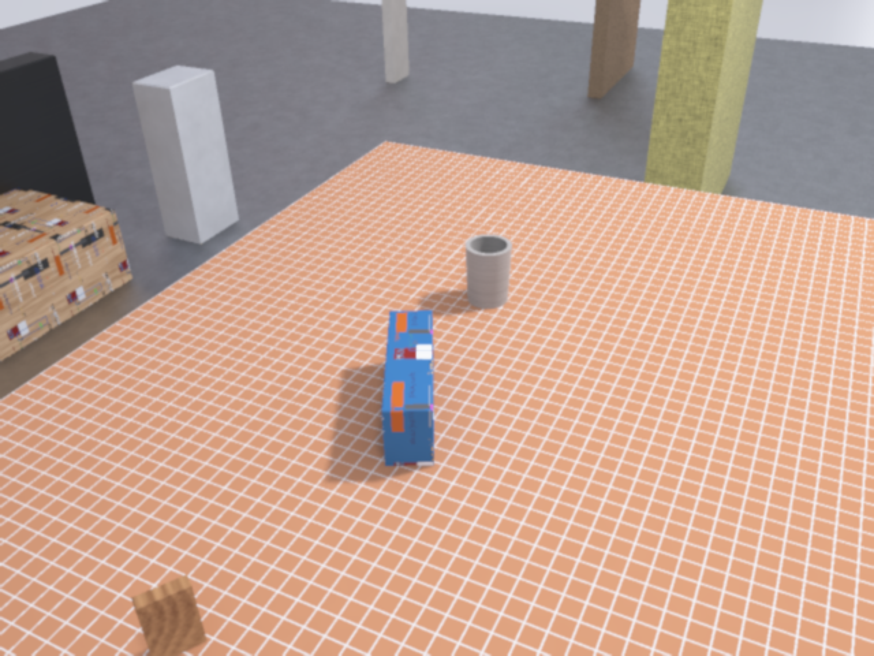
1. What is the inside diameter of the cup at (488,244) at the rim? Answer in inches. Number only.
1.5
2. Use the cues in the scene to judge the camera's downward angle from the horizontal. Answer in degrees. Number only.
33
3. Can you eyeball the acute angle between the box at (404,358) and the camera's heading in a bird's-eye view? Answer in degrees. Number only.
0
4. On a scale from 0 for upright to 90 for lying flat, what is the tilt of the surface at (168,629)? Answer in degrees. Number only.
0
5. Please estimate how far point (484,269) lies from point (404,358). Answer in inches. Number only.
7.2
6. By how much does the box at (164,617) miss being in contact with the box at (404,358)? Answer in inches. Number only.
7.4
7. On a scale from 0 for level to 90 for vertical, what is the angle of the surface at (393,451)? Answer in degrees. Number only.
90
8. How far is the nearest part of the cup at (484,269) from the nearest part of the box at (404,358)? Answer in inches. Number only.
4.1
